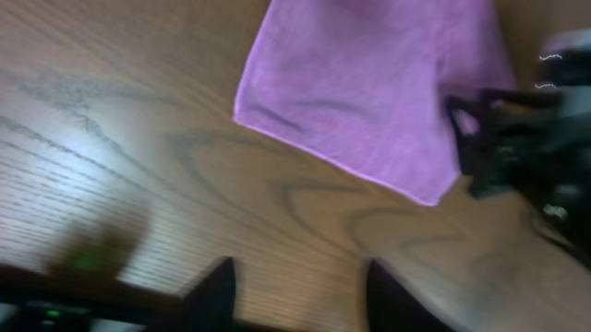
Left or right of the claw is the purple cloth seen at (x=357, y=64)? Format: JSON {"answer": "right"}
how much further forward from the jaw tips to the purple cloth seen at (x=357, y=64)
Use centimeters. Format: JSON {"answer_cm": 25}
